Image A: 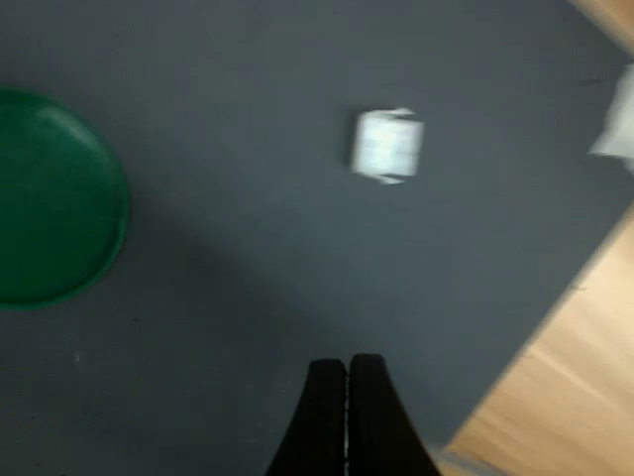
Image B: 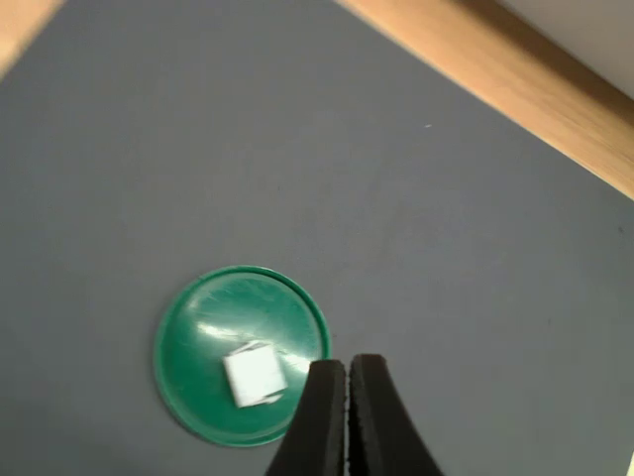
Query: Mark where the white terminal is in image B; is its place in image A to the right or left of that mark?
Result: Right
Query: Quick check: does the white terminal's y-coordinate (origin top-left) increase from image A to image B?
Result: Yes
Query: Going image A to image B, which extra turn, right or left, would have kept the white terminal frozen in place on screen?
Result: Left
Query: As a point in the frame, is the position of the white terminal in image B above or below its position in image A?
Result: Below
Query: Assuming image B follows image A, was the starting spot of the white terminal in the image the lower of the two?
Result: No
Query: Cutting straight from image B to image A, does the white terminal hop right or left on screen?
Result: Right
